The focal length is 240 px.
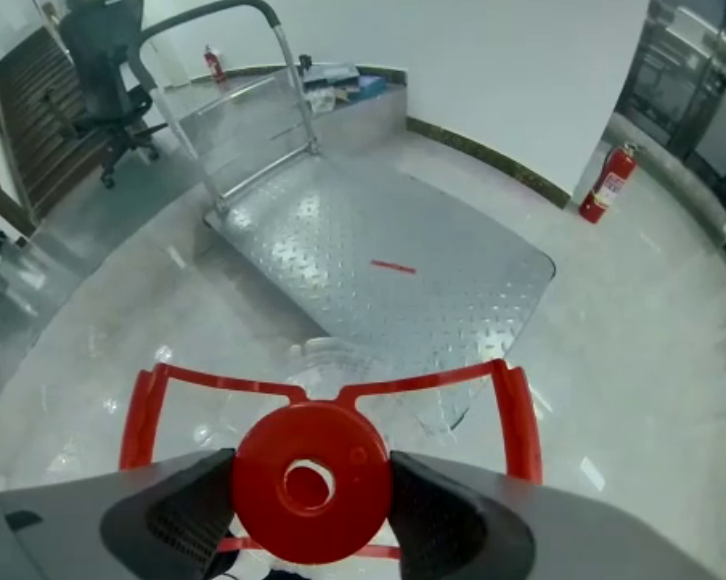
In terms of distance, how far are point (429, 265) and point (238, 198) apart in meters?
0.743

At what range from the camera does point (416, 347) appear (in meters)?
0.536

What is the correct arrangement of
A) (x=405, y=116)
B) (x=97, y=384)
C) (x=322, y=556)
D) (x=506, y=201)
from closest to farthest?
(x=322, y=556) < (x=97, y=384) < (x=506, y=201) < (x=405, y=116)

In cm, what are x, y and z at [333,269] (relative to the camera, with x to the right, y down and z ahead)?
(-7.9, -5.7, 66.1)

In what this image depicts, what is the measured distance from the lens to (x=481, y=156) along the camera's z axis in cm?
133.3

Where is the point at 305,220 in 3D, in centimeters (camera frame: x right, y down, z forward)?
(-17.7, -22.6, 77.0)

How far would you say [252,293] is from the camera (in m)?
0.844

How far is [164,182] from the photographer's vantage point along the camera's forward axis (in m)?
0.822

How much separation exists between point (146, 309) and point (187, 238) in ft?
1.183

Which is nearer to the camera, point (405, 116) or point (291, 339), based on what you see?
point (291, 339)

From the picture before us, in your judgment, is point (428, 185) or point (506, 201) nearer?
point (428, 185)

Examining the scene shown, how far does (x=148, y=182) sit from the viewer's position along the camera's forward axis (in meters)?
0.801

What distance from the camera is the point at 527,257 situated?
0.695 m

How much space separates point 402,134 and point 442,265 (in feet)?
4.139

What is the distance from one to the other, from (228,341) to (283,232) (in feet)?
1.359

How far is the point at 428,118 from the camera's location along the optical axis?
139.4 cm

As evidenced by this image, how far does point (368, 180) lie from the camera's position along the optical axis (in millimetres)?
878

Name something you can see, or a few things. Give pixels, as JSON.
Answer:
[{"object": "red cap", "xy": [309, 482]}]
